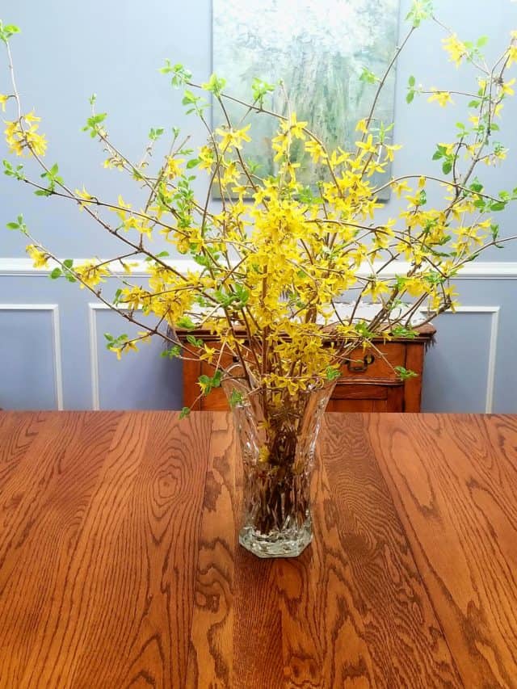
From where the picture was taken, the vase base is about one hundred seventy-five centimetres away.
Comparing the real dimensions of the vase base and the glass vase near (276, 464), the bigger is the glass vase.
The camera sees the glass vase near (276, 464) at a depth of one hundred seventy-two centimetres.
